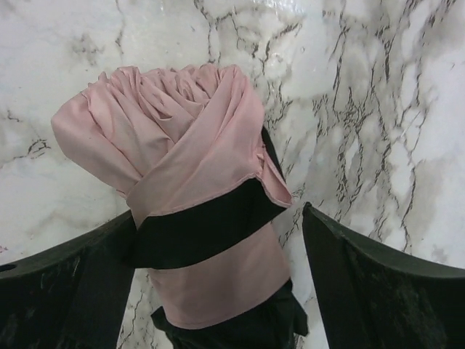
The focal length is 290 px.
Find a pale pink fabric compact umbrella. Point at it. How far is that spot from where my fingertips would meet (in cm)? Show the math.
Where the fingertips would meet: at (222, 213), depth ≈ 14.9 cm
Pale pink fabric compact umbrella: at (178, 139), depth ≈ 10.4 cm
Forward = object depth − fingertip depth = 10.4 − 14.9 = -4.5 cm
Right of the fingertips ≈ -1.4 cm
Down from the fingertips ≈ -3.3 cm
Total distance = √(forward² + right² + down²) = √((-4.5)² + (-1.4)² + (-3.3)²) = 5.8 cm
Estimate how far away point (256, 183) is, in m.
0.114
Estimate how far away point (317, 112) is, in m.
0.161
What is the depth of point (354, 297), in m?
0.083
